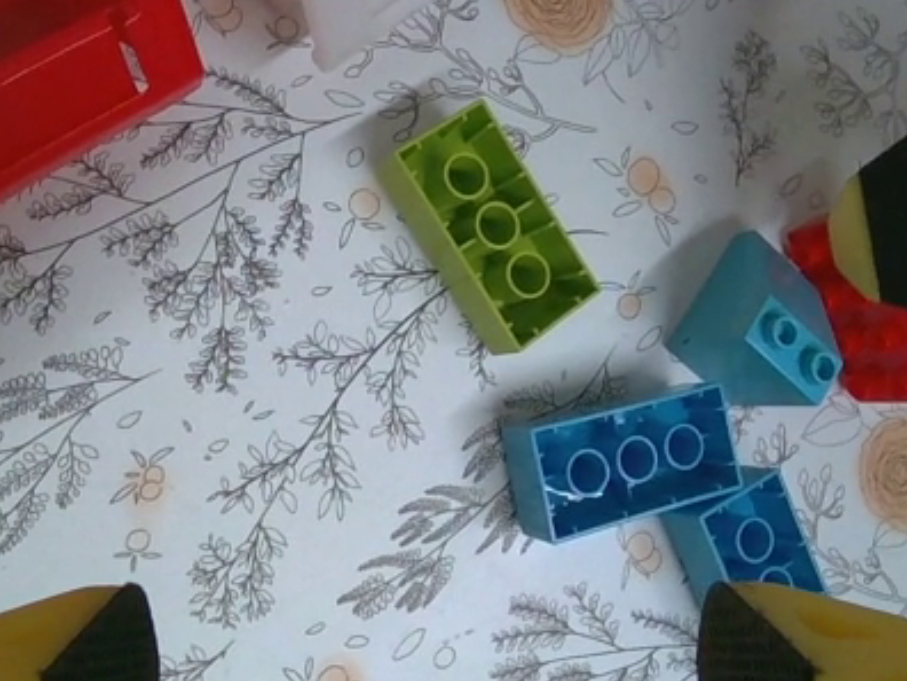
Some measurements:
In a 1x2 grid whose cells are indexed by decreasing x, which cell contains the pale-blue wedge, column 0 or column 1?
column 0

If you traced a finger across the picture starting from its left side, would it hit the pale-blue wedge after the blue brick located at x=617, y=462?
yes

